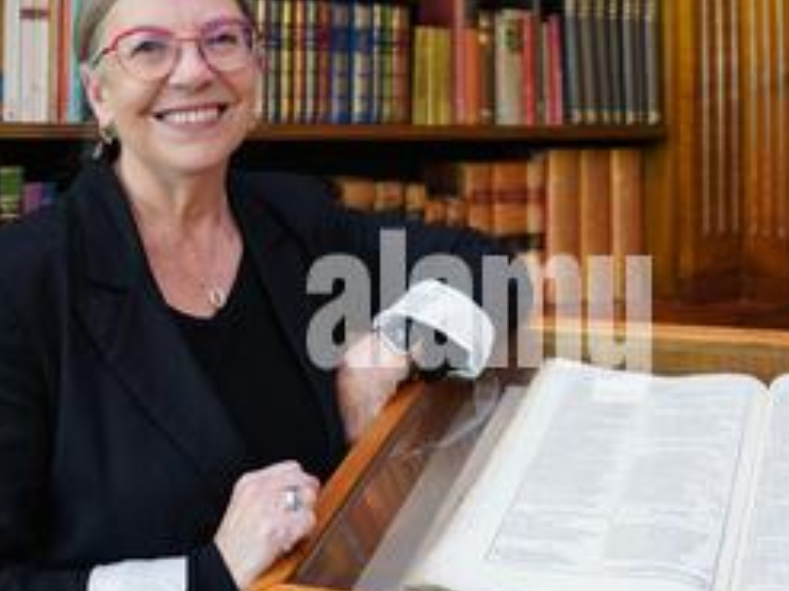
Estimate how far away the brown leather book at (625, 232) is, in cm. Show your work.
Edges: (620, 148), (622, 297)
Actual size ≈ 30.5 cm
Size in the image = √((622 - 620)² + (297 - 148)²) = 149 px
Focal length ≈ 1240 px
Depth = focal length × actual size / size in the image = 1240 × 30.5 / 149 = 253.8 cm
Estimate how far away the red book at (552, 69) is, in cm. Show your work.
Edges: (552, 13), (556, 125)
Actual size ≈ 21.8 cm
Size in the image = √((556 - 552)² + (125 - 13)²) = 112 px
Depth = focal length × actual size / size in the image = 1240 × 21.8 / 112 = 241.4 cm
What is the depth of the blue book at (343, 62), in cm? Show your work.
Edges: (341, 2), (341, 123)
Actual size ≈ 21.4 cm
Size in the image = 123 - 2 = 121 px
Depth = focal length × actual size / size in the image = 1240 × 21.4 / 121 = 219.3 cm
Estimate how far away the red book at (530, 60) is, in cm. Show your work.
Edges: (529, 9), (530, 125)
Actual size ≈ 22.3 cm
Size in the image = √((530 - 529)² + (125 - 9)²) = 116 px
Depth = focal length × actual size / size in the image = 1240 × 22.3 / 116 = 238.4 cm
